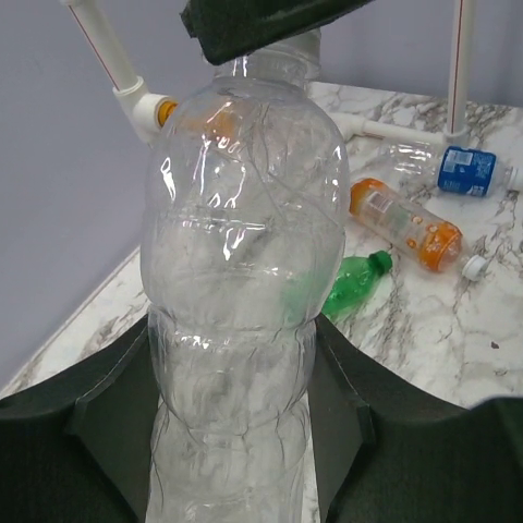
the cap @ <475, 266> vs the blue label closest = the cap
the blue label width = 67 mm
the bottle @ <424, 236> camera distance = 551 mm
